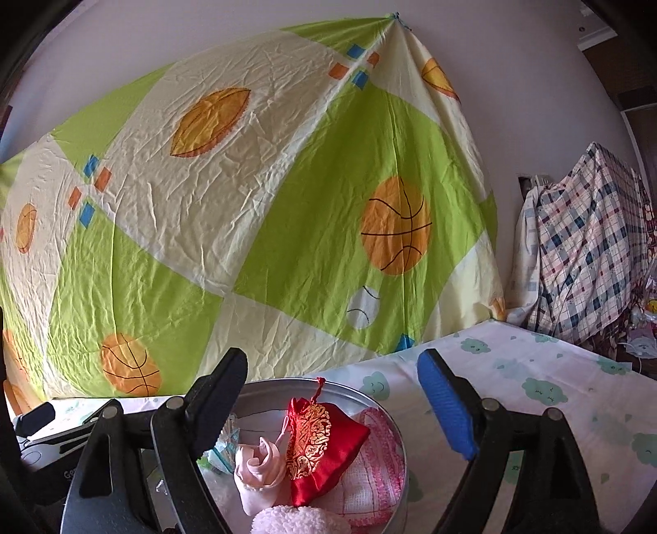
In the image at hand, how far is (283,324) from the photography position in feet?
1.33

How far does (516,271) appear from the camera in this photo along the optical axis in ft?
1.46

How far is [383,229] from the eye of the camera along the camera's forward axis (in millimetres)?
397

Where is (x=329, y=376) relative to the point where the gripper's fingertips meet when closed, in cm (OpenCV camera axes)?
(-0.4, 11.5, 26.1)

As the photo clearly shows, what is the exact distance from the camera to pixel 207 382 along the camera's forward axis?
0.268 feet

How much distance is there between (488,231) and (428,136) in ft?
0.69

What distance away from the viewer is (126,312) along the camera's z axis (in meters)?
0.32

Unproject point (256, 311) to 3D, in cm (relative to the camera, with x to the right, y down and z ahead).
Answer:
(-12.1, 4.6, 39.0)

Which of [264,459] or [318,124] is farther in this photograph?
[318,124]

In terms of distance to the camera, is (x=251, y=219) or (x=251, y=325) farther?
(x=251, y=325)

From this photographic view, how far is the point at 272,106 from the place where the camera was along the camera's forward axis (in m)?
0.33

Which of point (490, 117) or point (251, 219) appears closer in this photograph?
point (251, 219)

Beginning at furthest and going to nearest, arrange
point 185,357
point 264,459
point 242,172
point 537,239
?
point 537,239
point 185,357
point 242,172
point 264,459

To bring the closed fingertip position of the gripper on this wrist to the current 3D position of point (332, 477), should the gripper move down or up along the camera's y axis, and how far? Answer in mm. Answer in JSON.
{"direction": "down", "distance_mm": 94}

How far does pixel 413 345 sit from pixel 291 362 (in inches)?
8.73

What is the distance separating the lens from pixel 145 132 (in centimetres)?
29.2

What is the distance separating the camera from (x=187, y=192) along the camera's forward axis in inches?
12.80

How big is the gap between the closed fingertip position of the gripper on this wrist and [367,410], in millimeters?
105

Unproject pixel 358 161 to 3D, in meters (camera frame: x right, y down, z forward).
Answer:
(0.045, -0.202, 0.385)

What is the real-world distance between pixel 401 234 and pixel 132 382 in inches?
22.60

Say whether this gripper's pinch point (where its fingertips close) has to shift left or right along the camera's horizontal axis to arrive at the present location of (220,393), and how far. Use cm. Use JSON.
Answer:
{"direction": "left", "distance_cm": 4.4}

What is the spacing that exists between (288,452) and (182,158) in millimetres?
418

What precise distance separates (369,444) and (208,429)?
147mm

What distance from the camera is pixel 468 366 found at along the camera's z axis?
0.32 metres

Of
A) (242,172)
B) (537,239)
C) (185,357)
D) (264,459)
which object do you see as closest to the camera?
(264,459)

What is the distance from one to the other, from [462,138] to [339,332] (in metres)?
0.43

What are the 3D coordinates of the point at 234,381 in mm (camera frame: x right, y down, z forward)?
(-42, 42, 97)
